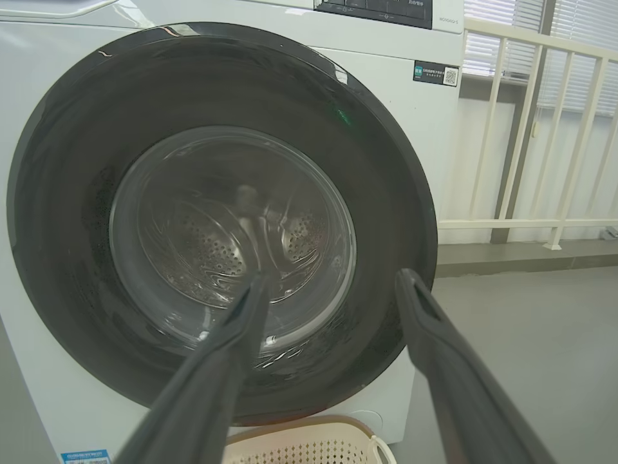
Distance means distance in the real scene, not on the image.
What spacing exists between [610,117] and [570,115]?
23.6 cm

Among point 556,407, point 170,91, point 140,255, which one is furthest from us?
point 556,407

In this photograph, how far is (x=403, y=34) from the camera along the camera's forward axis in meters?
0.365

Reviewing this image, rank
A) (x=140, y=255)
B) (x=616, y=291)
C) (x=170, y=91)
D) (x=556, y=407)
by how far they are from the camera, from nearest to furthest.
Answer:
1. (x=170, y=91)
2. (x=140, y=255)
3. (x=556, y=407)
4. (x=616, y=291)

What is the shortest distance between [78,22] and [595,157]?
1.981 meters

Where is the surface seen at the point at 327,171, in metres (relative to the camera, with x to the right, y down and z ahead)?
(0.023, -0.070, 0.363)

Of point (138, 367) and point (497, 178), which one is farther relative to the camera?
point (497, 178)

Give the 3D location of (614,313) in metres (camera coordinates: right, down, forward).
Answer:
(1.111, 0.301, 0.998)

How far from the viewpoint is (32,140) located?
1.017 feet

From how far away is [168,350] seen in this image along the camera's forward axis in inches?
16.81

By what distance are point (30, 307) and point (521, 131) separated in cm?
169.6

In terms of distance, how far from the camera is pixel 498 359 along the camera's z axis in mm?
834

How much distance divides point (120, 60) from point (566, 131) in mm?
1774

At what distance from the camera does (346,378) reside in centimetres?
41.8

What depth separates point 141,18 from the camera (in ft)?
1.048

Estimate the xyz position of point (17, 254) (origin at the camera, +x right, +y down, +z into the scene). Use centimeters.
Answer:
(-30.3, 2.4, 34.7)

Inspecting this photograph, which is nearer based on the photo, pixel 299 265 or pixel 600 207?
pixel 299 265

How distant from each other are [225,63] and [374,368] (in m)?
0.387

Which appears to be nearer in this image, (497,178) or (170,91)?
(170,91)

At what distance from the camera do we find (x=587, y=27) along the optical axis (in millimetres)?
1287

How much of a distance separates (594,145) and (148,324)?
194.6 centimetres

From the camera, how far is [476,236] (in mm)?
1571

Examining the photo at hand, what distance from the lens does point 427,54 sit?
1.228 ft
